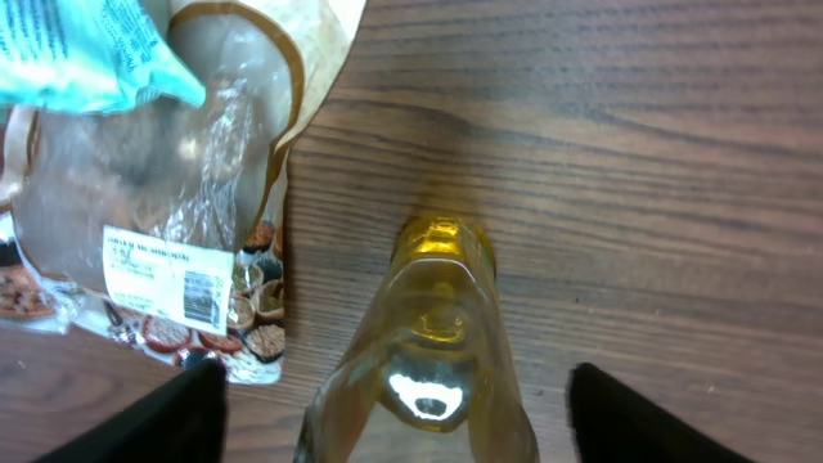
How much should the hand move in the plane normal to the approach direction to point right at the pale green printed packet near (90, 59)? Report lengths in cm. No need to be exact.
The sideways and vertical offset from the gripper's axis to the pale green printed packet near (90, 59) is 11 cm left and 7 cm up.
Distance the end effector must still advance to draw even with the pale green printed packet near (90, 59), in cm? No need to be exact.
The pale green printed packet near (90, 59) is 8 cm ahead.
